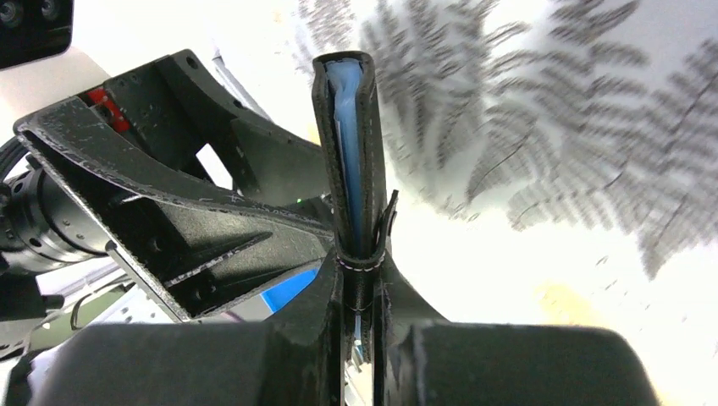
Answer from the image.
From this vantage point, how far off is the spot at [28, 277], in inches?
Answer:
8.3
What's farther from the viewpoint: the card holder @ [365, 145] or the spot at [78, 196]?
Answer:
spot at [78, 196]
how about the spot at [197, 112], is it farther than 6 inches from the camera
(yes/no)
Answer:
Yes.
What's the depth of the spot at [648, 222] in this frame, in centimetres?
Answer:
8.7
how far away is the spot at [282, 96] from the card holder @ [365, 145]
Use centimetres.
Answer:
24.2
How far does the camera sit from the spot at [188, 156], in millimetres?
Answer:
195
